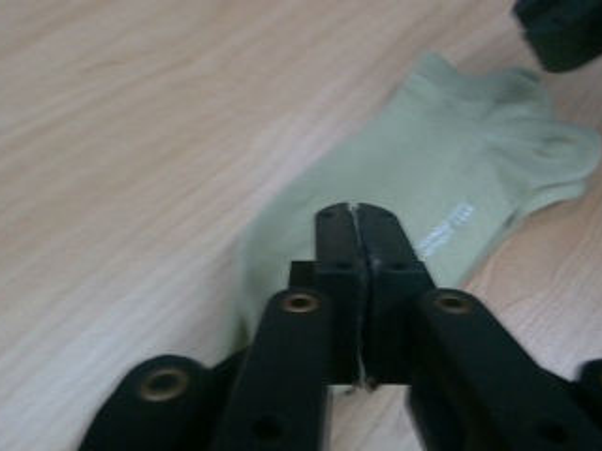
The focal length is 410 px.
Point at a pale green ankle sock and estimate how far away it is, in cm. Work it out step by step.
Location: (443, 179)
Opposite edges: (339, 147), (464, 277)
Apparent size = sqrt((464 - 339)^2 + (277 - 147)^2) = 180 px
Real size ≈ 8.1 cm
Distance from the camera = focal length * real size / apparent size = 410 * 8.1 / 180 = 18.4 cm
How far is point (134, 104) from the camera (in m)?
0.206
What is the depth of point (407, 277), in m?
0.081
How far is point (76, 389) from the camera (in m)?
0.144
